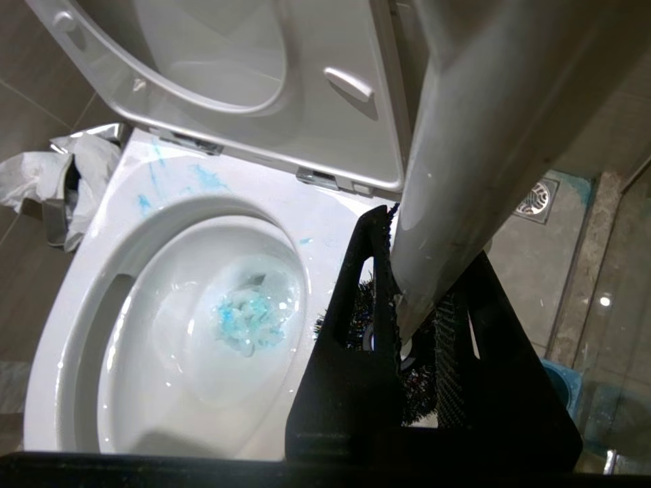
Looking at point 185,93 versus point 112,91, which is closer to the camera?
point 185,93

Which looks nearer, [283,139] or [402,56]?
[402,56]

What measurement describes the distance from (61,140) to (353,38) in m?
0.71

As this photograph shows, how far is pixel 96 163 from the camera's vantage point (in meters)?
0.82

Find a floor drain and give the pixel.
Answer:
[534,200]

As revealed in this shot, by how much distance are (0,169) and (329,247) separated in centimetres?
64.2

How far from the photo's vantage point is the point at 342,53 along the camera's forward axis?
33.2cm

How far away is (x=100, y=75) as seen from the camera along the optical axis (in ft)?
1.70

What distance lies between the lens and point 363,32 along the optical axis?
0.31m

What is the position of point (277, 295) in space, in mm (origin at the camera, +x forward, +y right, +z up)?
(675, -72, -77)

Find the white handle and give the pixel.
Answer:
[469, 169]

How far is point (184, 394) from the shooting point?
25.54 inches

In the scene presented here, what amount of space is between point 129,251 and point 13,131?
396mm

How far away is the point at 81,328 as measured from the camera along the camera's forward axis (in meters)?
0.57

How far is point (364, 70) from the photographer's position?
339 mm

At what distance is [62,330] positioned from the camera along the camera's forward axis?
22.43 inches

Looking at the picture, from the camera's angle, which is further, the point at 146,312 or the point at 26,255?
the point at 26,255

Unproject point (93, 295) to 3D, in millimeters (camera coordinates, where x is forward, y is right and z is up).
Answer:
(581, -291, -65)

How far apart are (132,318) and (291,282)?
0.23 metres
